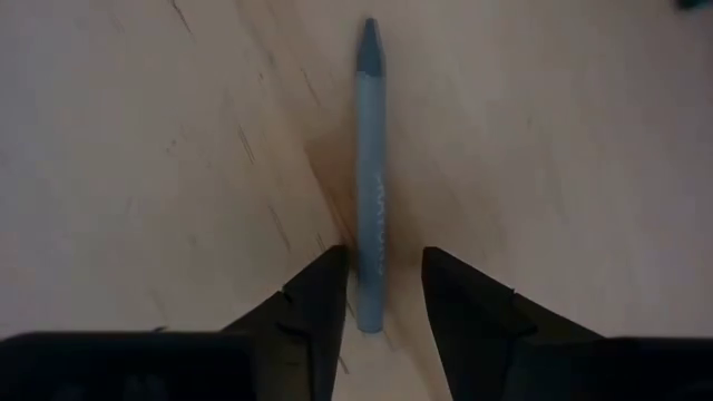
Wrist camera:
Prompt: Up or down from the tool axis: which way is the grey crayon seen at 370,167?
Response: The gripper should go up.

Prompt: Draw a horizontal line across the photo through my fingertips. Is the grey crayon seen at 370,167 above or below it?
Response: The grey crayon seen at 370,167 appears above the fingertips in the photo.

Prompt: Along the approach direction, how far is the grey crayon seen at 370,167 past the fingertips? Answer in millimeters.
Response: Around 5 millimeters forward.

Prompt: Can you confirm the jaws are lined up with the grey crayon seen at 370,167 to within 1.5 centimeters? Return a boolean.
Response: False

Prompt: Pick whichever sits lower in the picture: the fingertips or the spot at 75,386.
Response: In the picture, the spot at 75,386 appears lower than the fingertips.

